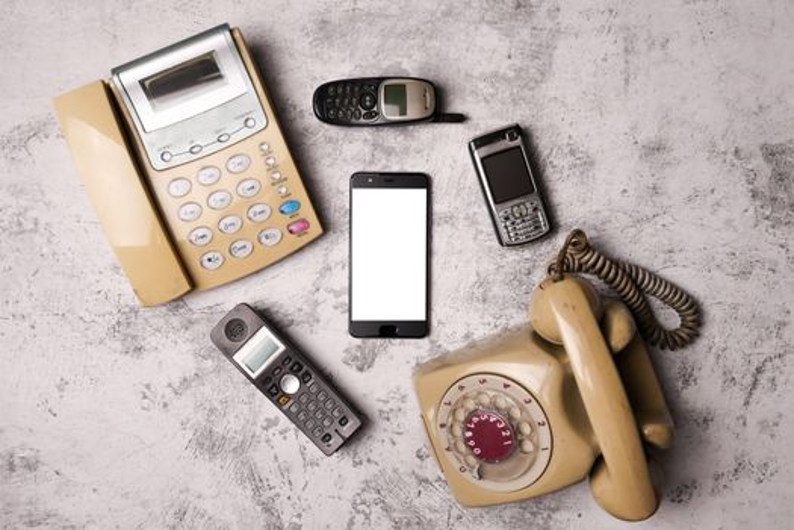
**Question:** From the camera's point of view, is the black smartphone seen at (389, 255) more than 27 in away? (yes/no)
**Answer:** yes

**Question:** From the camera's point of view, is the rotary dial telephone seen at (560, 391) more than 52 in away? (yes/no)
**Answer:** no

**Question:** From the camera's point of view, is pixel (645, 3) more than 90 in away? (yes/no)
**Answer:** no

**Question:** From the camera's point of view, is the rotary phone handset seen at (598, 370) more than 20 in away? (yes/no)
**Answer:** yes

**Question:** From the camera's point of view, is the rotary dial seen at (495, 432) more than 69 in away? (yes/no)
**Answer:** no

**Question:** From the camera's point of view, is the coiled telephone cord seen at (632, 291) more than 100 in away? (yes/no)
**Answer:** no

